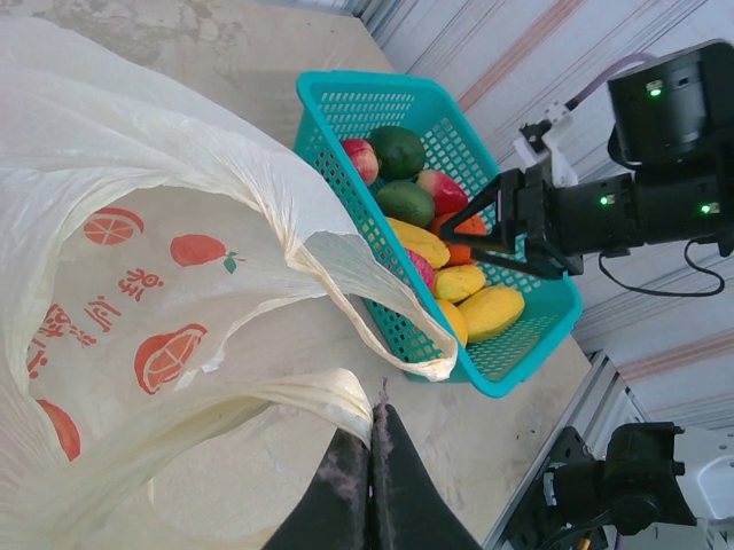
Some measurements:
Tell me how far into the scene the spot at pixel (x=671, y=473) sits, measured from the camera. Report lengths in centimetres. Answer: 39.1
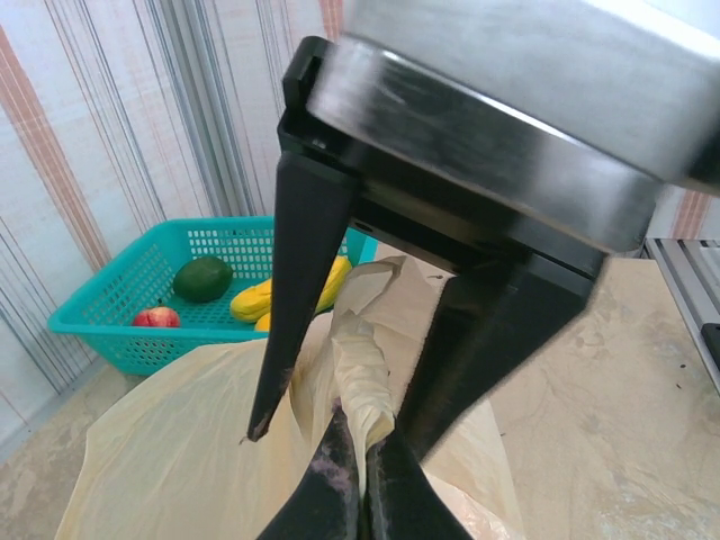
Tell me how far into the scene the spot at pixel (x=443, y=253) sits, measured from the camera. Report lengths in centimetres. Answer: 14.1
